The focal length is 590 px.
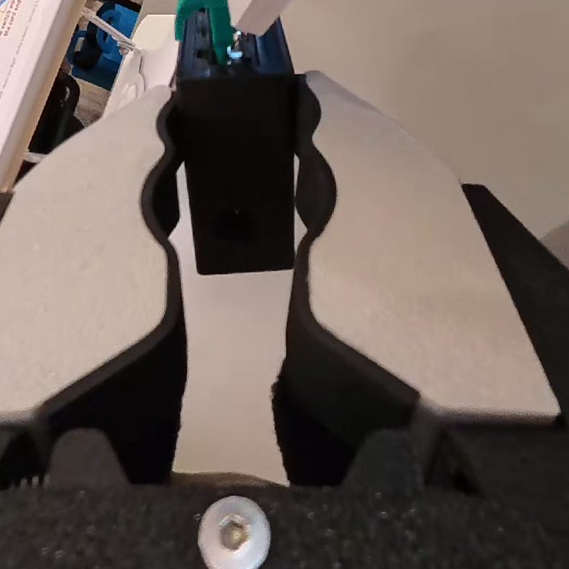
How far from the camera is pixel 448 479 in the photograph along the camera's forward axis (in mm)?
72

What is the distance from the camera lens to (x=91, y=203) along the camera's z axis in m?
0.088

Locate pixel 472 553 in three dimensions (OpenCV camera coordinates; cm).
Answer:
(1.5, 2.0, 5.7)

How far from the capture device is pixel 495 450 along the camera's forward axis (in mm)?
67

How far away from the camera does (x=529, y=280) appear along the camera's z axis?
0.082m

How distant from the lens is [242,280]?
0.382 meters

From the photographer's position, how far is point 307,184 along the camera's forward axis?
0.327 feet

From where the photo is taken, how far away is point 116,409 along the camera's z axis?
7.3 centimetres

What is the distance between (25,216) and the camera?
3.36 inches

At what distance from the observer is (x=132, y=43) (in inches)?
23.46
